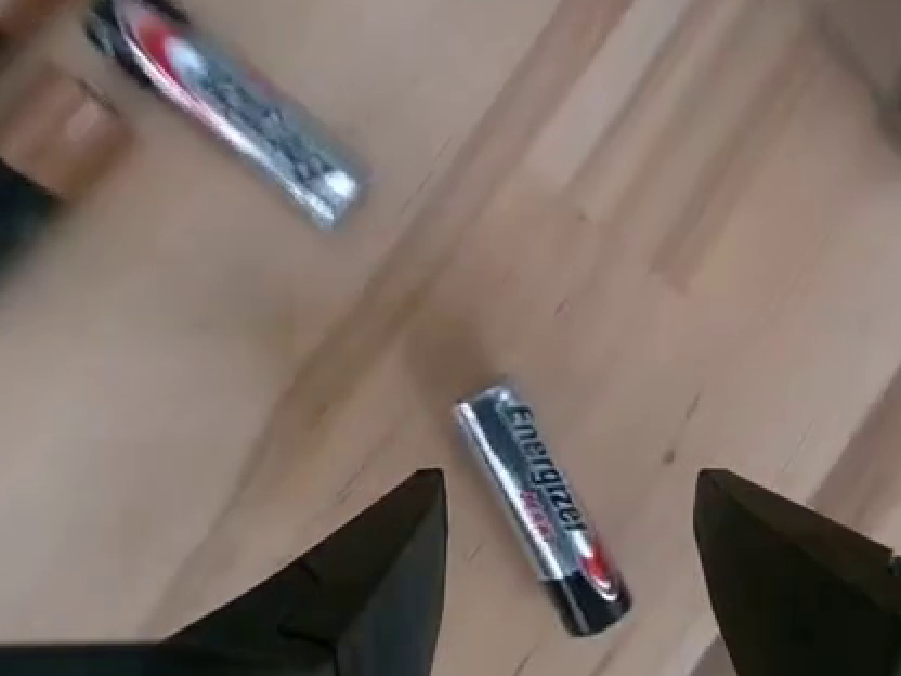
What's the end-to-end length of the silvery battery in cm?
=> At full length, the silvery battery measures close to 5.0 centimeters.
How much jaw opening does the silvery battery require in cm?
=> Edge to edge, the silvery battery spans 1.2 centimeters.
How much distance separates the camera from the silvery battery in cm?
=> Looking through the camera, the silvery battery is about 13.0 centimeters away.
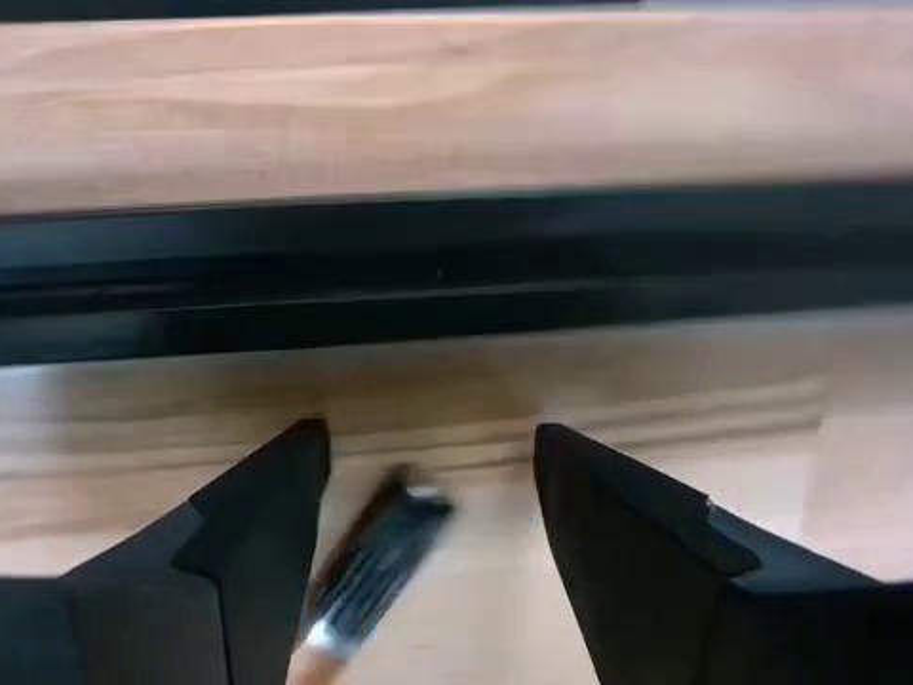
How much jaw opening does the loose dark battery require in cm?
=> Edge to edge, the loose dark battery spans 1.4 centimeters.
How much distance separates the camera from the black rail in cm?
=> Looking through the camera, the black rail is about 8.0 centimeters away.
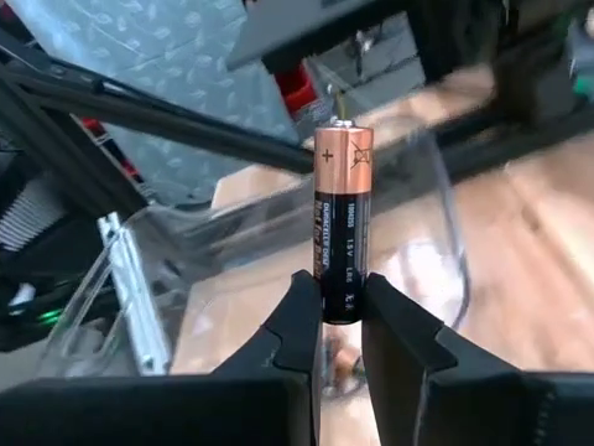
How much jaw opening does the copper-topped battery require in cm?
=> Edge to edge, the copper-topped battery spans 1.3 centimeters.
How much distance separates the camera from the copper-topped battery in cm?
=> Looking through the camera, the copper-topped battery is about 9.5 centimeters away.
